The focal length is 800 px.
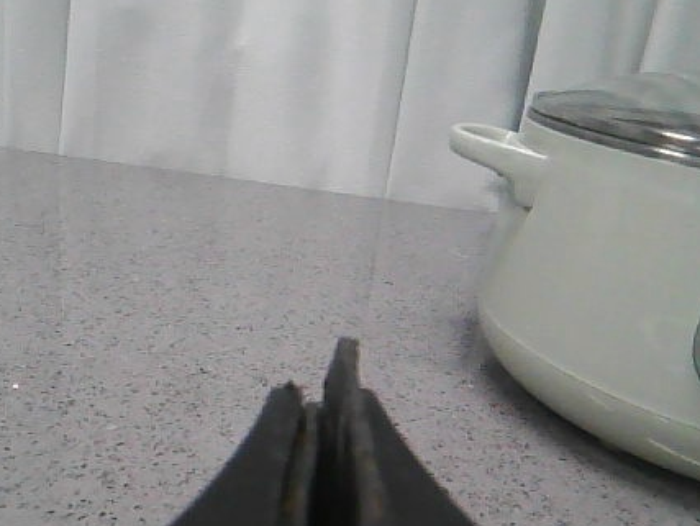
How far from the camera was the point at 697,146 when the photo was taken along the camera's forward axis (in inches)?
11.84

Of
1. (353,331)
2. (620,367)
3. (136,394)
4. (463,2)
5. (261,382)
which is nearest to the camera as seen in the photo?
(620,367)

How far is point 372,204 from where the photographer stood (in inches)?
30.07

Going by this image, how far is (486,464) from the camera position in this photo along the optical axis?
331 millimetres

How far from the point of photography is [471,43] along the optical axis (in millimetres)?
742

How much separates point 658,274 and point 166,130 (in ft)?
1.817

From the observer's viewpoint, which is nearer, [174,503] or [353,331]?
[174,503]

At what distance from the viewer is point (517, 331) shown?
1.207 ft

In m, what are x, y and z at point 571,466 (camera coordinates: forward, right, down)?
(0.340, 0.092, 0.085)

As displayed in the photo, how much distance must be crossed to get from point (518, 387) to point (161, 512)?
0.204 metres

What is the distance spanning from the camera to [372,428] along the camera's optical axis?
0.107 meters

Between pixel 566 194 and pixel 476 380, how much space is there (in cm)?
11.5

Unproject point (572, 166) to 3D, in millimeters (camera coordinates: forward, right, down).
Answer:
(340, 93, -41)

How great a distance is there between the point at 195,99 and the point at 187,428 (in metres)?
0.490

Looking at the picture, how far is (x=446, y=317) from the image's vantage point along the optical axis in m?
0.494

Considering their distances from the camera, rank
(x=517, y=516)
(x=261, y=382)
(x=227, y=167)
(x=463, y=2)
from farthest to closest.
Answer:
(x=227, y=167)
(x=463, y=2)
(x=261, y=382)
(x=517, y=516)

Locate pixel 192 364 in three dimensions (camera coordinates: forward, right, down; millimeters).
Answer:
(379, -75, 48)

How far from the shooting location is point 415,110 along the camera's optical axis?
76.1cm

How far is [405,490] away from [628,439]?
26.8 centimetres

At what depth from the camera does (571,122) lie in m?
0.350

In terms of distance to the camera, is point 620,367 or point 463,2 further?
point 463,2

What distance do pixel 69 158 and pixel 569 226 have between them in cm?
56.1

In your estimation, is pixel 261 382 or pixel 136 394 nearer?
pixel 136 394
